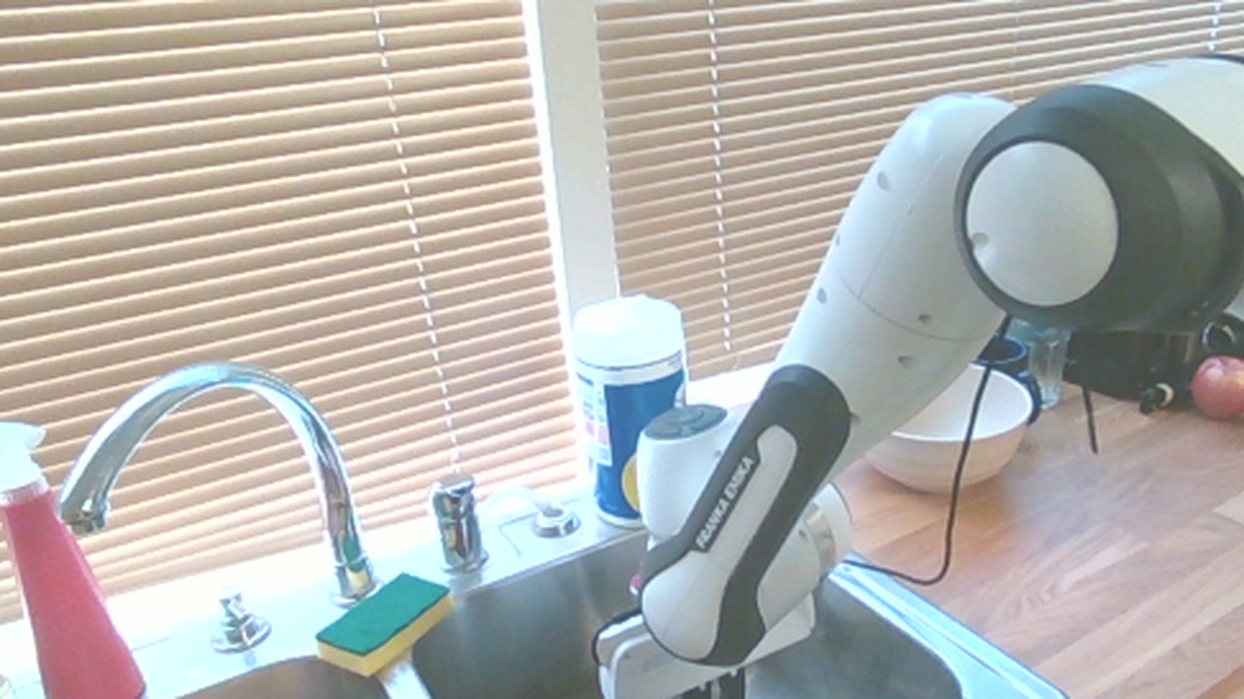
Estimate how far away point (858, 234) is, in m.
0.563
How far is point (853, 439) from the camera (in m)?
0.592
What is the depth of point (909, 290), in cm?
54.7
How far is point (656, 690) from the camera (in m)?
0.857
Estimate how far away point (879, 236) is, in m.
0.548
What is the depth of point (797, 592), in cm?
71.6
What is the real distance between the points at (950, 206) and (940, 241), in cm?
2.0
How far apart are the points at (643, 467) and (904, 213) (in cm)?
33.2
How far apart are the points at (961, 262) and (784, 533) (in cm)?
20.2
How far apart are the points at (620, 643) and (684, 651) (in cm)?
15.2
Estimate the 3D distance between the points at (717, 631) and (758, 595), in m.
0.036
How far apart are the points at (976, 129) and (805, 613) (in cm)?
51.8
